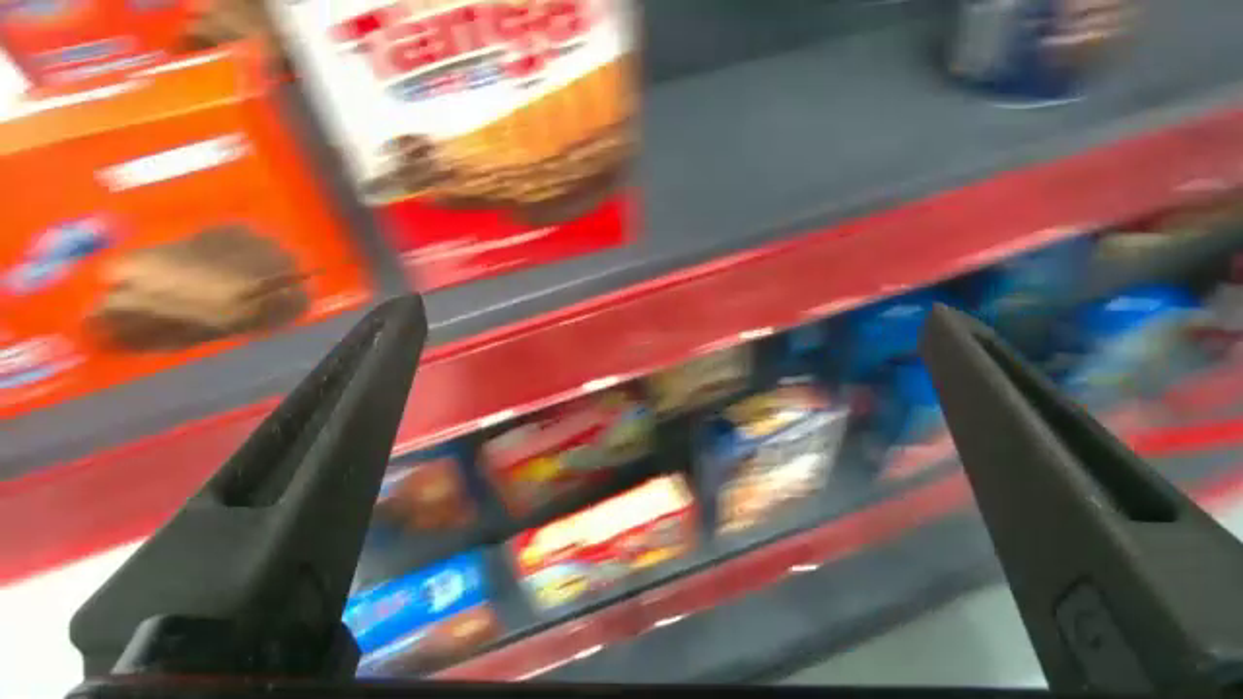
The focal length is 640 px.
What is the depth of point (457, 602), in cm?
49.8
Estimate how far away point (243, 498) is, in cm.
8.0
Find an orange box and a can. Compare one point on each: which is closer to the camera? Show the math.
Orange box: at (179, 251), depth ≈ 20.9 cm
Can: at (1030, 45), depth ≈ 32.1 cm
Depths: 20.9 < 32.1
Closer to the camera: orange box
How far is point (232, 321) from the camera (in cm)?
23.5
